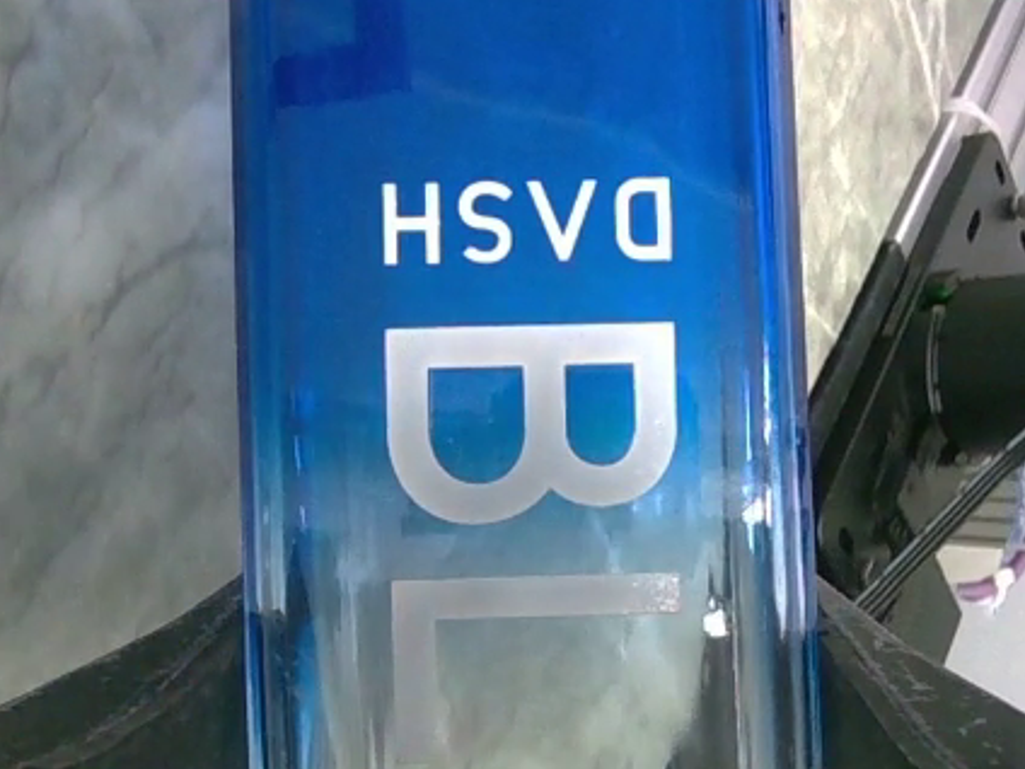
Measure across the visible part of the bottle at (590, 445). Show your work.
Actual size: about 5.7 cm
Opposite edges: (246, 455), (804, 439)
Apparent size = sqrt((804 - 246)^2 + (455 - 439)^2) = 558 px
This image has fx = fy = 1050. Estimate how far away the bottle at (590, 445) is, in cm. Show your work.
Depth = focal length * actual size / apparent size = 1050 * 5.7 / 558 = 10.7 cm
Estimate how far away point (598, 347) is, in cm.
10.5
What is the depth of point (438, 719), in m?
0.10
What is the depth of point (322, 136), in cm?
10.4
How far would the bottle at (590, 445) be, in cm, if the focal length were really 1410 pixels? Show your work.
Depth = focal length * actual size / apparent size = 1410 * 5.7 / 558 = 14.4 cm
